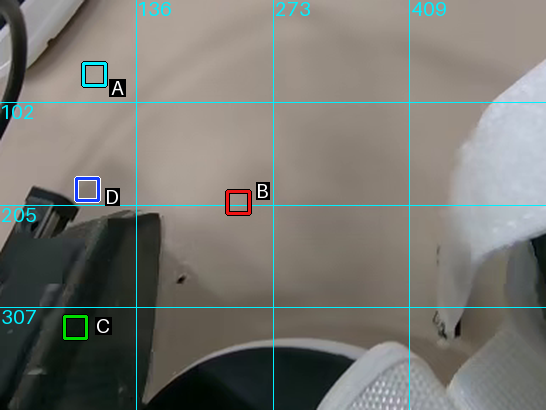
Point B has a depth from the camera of 0.204 metres.
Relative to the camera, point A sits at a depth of 0.289 metres.
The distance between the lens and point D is 0.256 metres.
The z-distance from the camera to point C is 0.063 metres.
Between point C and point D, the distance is 0.204 metres.
